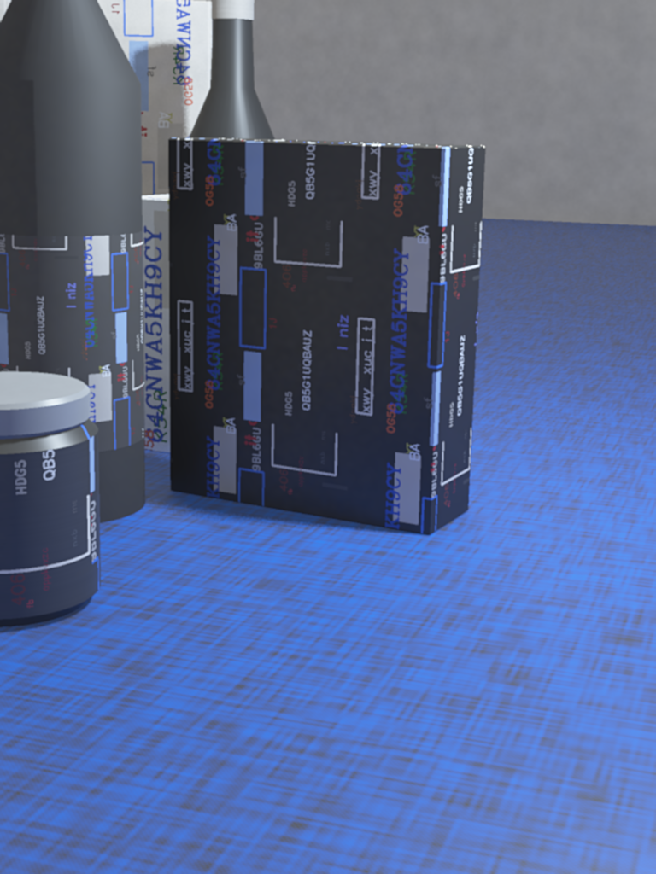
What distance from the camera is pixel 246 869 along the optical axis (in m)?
0.40

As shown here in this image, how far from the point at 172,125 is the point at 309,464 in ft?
1.35

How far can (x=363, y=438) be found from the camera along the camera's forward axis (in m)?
0.72

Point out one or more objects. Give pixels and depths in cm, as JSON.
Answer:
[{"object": "box", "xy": [325, 325], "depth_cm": 72.2}]

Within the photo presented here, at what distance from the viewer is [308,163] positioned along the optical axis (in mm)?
707

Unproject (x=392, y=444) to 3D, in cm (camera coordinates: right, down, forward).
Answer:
(3.5, 0.4, 71.7)

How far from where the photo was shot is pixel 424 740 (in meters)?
0.48

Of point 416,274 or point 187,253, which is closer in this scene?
point 416,274

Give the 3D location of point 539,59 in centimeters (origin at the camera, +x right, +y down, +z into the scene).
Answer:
(47.8, -85.4, 302.1)

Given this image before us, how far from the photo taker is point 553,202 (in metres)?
3.08

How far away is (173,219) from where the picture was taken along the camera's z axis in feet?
2.47

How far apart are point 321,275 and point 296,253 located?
19 mm

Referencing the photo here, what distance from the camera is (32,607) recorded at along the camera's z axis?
0.57 m

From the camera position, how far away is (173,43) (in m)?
1.03

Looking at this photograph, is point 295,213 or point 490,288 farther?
point 490,288

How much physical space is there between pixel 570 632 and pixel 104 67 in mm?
363

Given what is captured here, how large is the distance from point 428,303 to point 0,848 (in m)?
0.38

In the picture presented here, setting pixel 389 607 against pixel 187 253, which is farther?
pixel 187 253
